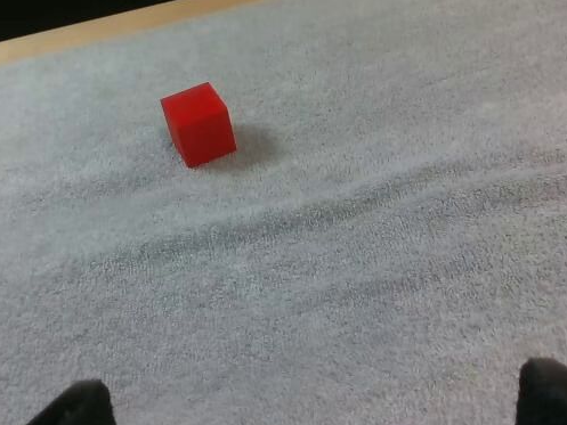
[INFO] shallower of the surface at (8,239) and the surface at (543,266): The surface at (543,266).
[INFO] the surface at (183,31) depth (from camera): 24.9 in.
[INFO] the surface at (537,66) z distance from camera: 20.7 in.
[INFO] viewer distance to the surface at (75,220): 18.5 in.
